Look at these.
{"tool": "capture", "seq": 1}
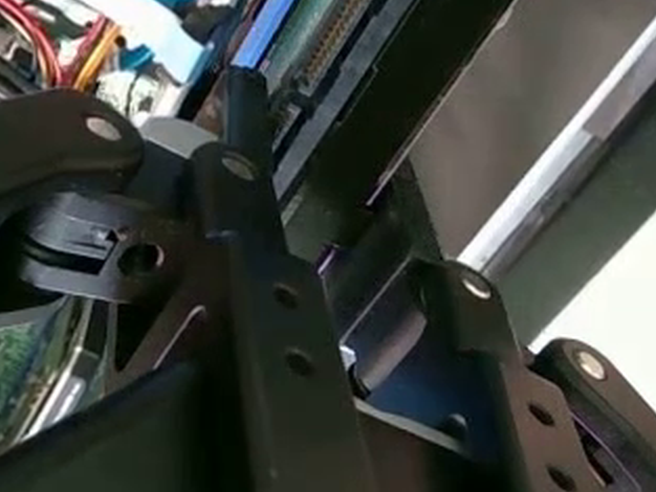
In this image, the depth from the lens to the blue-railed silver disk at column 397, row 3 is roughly 0.131 meters.
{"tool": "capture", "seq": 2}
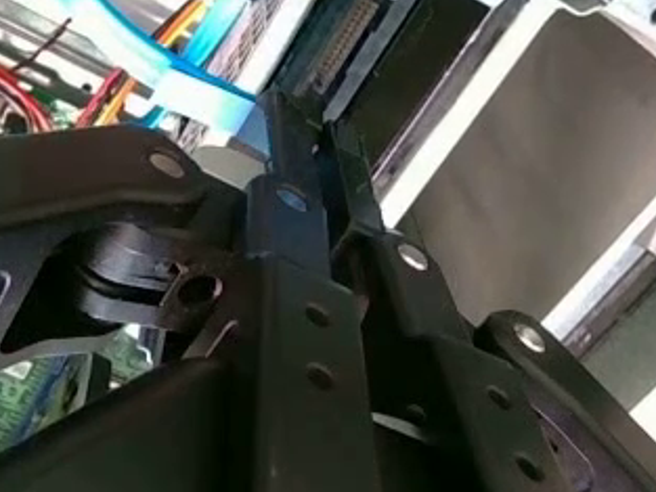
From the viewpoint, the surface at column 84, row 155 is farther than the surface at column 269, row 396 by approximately 0.026 meters.
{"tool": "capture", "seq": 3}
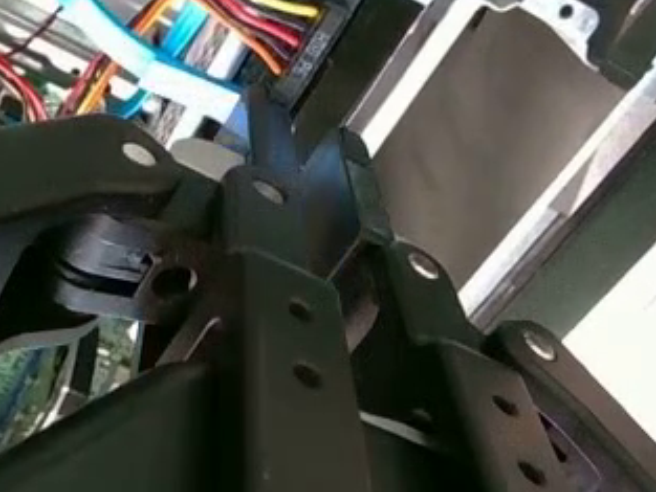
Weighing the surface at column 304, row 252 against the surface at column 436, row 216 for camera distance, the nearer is the surface at column 304, row 252.
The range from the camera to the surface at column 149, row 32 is 0.262 meters.
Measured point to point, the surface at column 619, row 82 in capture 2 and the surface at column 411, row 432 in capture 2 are 0.154 meters apart.
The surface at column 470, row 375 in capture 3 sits 0.100 meters from the camera.
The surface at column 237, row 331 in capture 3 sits 0.088 meters from the camera.
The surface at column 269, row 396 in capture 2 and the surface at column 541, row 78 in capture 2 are 0.218 meters apart.
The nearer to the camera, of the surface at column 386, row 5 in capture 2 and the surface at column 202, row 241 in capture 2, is the surface at column 202, row 241 in capture 2.
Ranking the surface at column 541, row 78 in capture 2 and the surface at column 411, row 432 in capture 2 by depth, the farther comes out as the surface at column 541, row 78 in capture 2.
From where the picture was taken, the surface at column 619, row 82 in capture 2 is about 0.220 meters away.
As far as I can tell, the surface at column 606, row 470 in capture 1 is 0.111 meters from the camera.
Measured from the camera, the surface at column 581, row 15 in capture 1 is 0.233 meters away.
